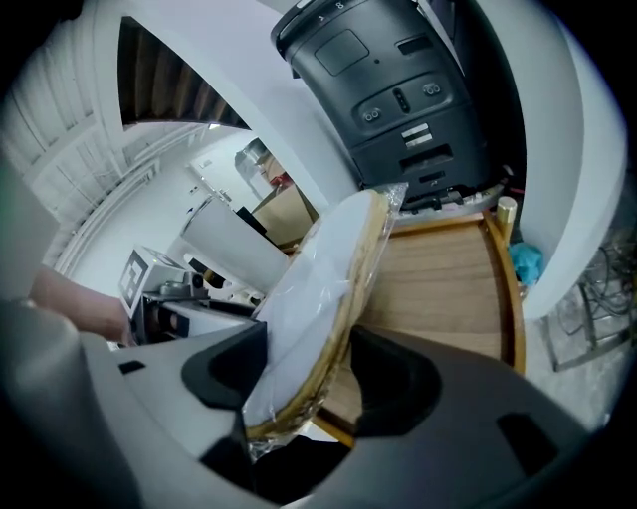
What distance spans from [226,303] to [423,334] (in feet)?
0.777

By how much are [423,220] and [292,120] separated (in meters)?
0.723

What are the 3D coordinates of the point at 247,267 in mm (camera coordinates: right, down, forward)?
(-146, 31, 326)

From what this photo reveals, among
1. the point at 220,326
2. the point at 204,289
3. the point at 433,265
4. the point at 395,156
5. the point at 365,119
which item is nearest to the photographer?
the point at 220,326

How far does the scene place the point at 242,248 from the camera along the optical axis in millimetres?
315

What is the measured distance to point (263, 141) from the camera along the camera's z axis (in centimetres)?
52.1

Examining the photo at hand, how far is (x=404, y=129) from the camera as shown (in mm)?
384

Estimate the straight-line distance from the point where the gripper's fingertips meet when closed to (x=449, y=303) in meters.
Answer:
0.157

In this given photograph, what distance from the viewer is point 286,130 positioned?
0.503 meters

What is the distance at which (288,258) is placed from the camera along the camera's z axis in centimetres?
41.4

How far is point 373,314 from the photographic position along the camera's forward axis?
7.08 inches

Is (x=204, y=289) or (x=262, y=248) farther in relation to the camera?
(x=262, y=248)

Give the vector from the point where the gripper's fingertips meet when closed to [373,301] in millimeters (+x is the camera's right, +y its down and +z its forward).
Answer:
(91, 12, 85)

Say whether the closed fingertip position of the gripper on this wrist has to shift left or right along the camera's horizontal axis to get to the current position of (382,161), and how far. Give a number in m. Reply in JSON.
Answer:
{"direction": "right", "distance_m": 0.288}

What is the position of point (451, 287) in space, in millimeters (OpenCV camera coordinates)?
(159, 39, 133)

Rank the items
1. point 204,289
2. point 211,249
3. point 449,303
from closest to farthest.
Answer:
point 449,303, point 204,289, point 211,249

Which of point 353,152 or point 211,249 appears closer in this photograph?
point 211,249

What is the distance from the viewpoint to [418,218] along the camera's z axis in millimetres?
576

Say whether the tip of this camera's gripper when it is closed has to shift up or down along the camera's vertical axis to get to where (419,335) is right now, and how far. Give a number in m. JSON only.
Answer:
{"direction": "down", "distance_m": 0.034}

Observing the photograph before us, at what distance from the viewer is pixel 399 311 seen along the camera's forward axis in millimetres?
160

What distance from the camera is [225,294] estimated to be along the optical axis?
30.7cm

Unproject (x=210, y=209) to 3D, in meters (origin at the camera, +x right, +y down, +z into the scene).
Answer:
(-0.205, -0.091, 0.265)

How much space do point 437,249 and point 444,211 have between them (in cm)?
52.3

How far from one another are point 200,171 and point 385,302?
3.754 meters

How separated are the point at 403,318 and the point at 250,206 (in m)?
3.572

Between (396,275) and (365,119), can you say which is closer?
(396,275)

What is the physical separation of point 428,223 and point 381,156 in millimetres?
464
